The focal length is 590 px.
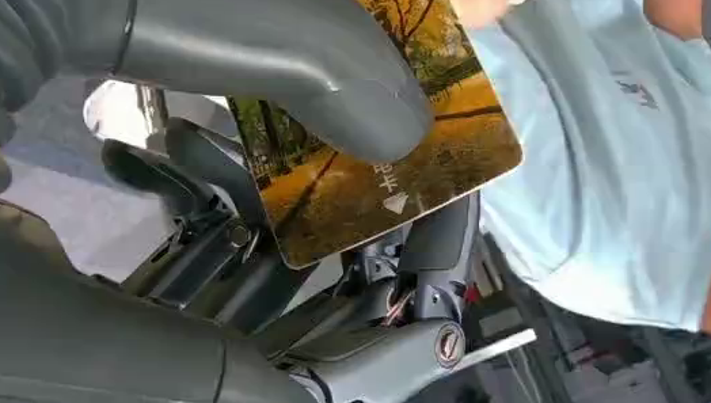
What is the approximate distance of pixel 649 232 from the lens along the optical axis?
0.480 m

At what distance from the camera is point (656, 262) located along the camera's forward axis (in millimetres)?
483

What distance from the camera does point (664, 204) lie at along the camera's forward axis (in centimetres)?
48.3

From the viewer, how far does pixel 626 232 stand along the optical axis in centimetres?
47.8

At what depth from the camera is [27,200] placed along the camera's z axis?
1908mm
